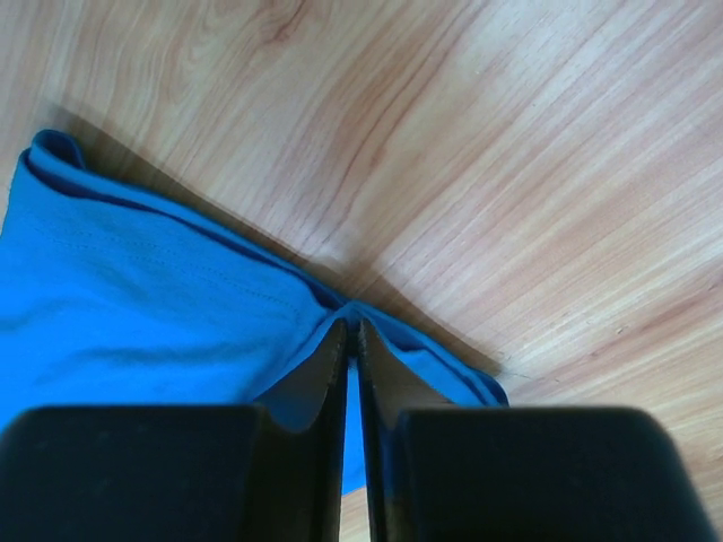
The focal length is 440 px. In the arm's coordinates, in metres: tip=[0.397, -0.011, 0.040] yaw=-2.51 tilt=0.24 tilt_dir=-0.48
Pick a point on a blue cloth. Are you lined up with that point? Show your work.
Blue cloth: at (137, 302)
Where the gripper would land: (359, 290)
Error right in the image: about -0.084 m
Error up in the image: about -0.005 m
Image right, in the arm's axes = (cos(yaw), sin(yaw)) = (cos(-2.51), sin(-2.51)) = (-0.807, -0.590)
Image up, in the arm's axes = (-sin(yaw), cos(yaw)) = (0.590, -0.807)
Move = error right * image right + error up * image up = -0.084 * (-0.807, -0.590) + (-0.005) * (0.590, -0.807) = (0.065, 0.054) m
Goal = tip + move = (0.397, -0.011) + (0.065, 0.054) = (0.462, 0.043) m
Length of the move = sqrt(0.065^2 + 0.054^2) = 0.085 m
Lined up (within 0.02 m)? 0.085 >= 0.02, so no
